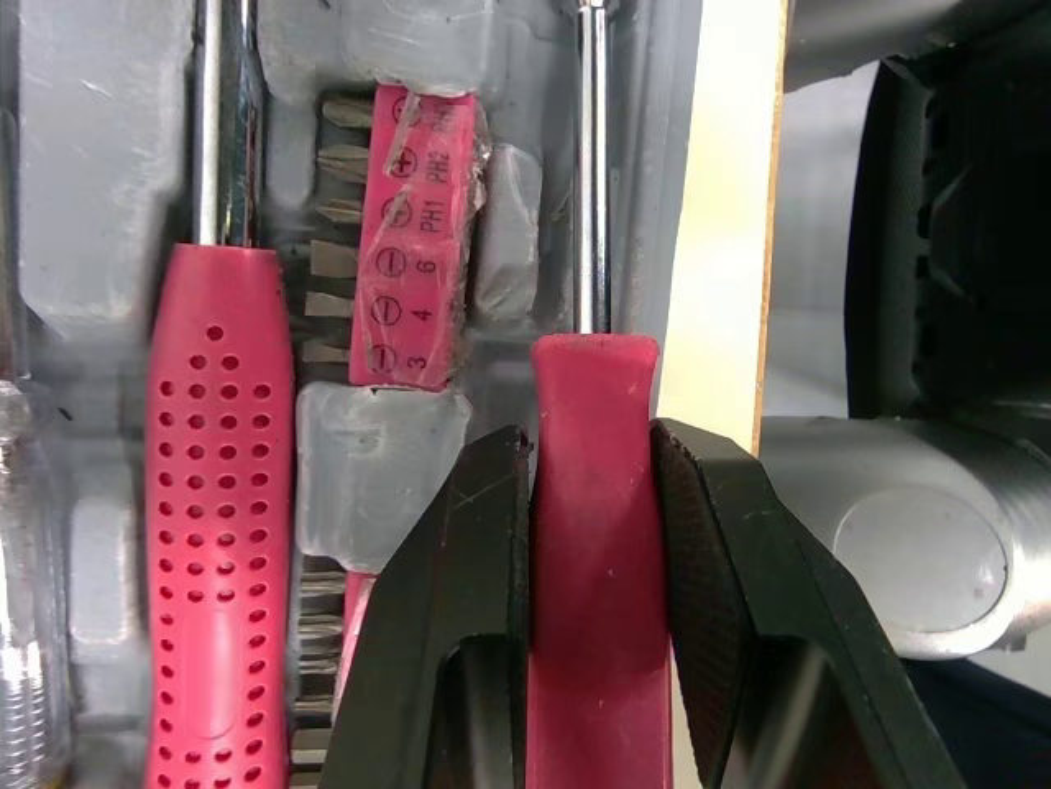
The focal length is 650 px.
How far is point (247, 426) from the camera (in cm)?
9.7
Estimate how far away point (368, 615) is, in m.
0.062
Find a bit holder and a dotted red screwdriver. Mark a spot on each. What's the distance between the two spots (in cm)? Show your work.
Bit holder: pixel (419, 230), depth: about 10.3 cm
Dotted red screwdriver: pixel (220, 492), depth: about 9.6 cm
Gap across the image: about 5.0 cm
Depth gap = 10.3 - 9.6 = 0.7 cm
Straight-line distance = sqrt(gap across the image^2 + depth gap^2) = sqrt(5.0^2 + 0.7^2) = 5.0 cm
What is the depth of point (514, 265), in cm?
11.1
